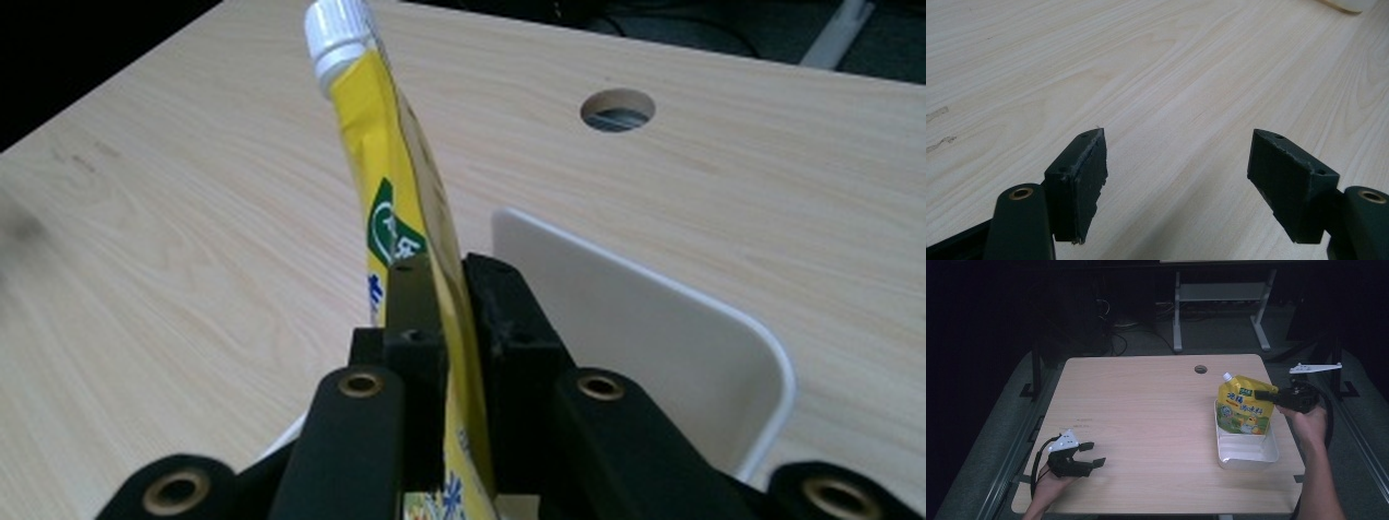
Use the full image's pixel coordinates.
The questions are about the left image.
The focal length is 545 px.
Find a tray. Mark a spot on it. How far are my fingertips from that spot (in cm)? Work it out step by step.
Where the fingertips would meet: pixel (437, 298), depth ≈ 11.2 cm
Tray: pixel (669, 334), depth ≈ 19.7 cm
Ahead = object depth - fingertip depth = 19.7 - 11.2 = 8.5 cm
Right of the fingertips ≈ 9.2 cm
Down from the fingertips ≈ 1.9 cm
Distance = √(ahead² + right² + down²) = √(8.5² + 9.2² + 1.9²) = 12.7 cm
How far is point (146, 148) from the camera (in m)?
0.52
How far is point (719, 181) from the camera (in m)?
0.32
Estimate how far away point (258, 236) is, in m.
0.40
